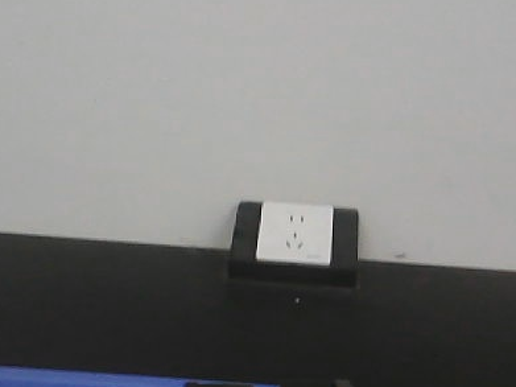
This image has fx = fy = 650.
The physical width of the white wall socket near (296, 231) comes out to 86 millimeters.
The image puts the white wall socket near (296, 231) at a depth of 773 millimeters.
